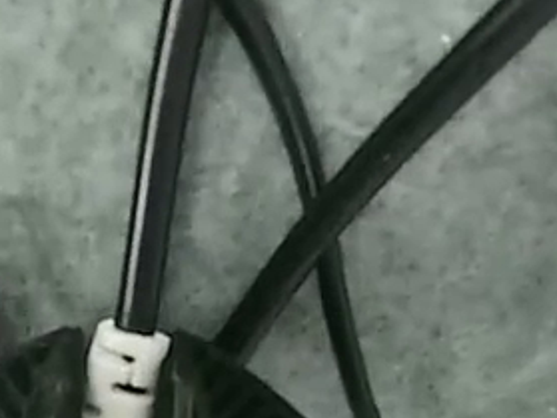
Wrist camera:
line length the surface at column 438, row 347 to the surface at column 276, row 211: 1.2 in.
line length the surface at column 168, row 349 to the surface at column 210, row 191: 0.9 in.
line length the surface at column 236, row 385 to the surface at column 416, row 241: 1.3 in.
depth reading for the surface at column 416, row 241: 5.0 in.
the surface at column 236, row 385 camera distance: 4.5 in.
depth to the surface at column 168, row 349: 4.8 in.
